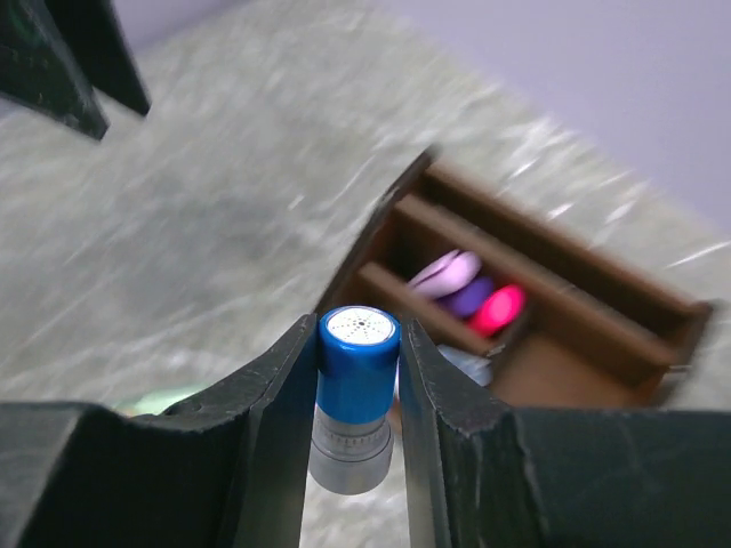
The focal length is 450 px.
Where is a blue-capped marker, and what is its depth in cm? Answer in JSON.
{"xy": [351, 450], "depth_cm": 13.8}
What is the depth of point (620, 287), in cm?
25.1
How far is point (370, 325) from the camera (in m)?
0.135
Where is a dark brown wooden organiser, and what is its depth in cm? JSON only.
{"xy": [600, 336], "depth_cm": 23.8}
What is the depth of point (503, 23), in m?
0.473
